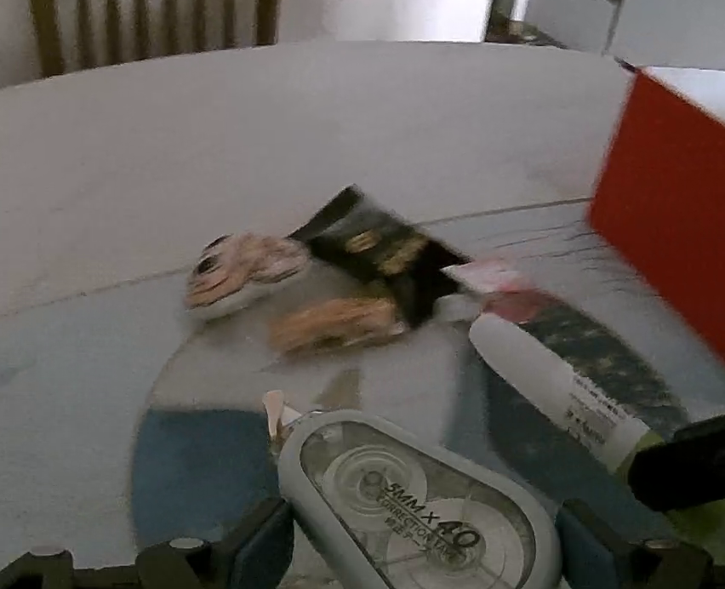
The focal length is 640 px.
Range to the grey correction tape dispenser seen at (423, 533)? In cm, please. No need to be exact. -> Maybe 14 cm.
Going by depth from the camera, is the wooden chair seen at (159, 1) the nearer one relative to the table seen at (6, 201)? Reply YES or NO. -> NO
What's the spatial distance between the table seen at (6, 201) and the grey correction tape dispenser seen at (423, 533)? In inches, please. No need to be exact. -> 13 in or so.
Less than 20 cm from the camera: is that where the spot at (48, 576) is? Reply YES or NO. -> YES
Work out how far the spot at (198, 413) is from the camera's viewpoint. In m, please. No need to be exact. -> 0.25 m.
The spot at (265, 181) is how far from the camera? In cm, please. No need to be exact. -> Looks like 38 cm.
